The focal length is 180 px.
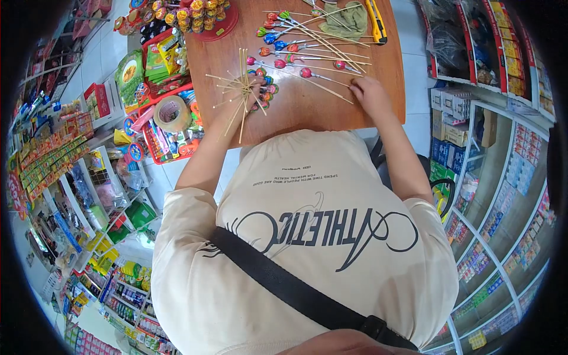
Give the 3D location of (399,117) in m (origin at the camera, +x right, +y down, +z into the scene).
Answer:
(0.344, -0.155, 0.451)

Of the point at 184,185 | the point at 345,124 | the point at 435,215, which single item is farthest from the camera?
the point at 345,124

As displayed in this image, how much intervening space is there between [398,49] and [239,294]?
627 millimetres

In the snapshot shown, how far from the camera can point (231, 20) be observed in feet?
1.08

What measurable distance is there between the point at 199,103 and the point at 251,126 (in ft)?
0.52

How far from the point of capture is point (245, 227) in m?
0.18

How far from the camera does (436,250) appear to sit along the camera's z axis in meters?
0.14

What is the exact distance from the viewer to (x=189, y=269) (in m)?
0.14

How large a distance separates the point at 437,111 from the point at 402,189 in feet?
4.36

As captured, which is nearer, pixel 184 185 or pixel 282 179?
pixel 282 179

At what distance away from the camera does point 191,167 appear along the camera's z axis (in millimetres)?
344

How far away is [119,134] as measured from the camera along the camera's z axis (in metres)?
0.94

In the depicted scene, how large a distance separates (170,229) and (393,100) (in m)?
0.60

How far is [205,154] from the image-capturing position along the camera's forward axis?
345 millimetres

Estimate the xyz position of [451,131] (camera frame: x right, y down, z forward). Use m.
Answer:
(1.353, -0.300, 0.982)

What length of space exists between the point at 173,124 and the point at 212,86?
198 mm

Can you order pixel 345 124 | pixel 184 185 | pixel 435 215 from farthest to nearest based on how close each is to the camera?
pixel 345 124 > pixel 184 185 > pixel 435 215

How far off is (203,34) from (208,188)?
39.6 cm

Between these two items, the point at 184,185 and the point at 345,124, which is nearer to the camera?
the point at 184,185

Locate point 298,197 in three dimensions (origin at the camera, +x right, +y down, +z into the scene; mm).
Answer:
(15, 30, 192)

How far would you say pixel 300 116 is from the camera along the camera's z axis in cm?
46.1

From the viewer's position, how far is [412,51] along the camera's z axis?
0.93m
